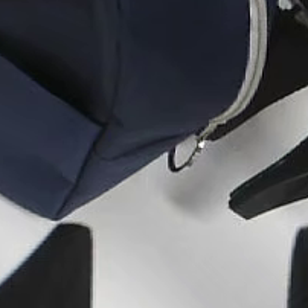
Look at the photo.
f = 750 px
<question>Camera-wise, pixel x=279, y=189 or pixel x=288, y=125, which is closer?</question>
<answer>pixel x=279, y=189</answer>
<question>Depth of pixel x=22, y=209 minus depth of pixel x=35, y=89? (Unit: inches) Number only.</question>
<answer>3</answer>
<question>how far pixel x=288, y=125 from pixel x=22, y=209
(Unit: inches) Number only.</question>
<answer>5</answer>
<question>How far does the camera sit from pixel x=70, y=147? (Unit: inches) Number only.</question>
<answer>10</answer>
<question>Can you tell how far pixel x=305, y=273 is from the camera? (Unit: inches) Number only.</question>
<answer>4</answer>
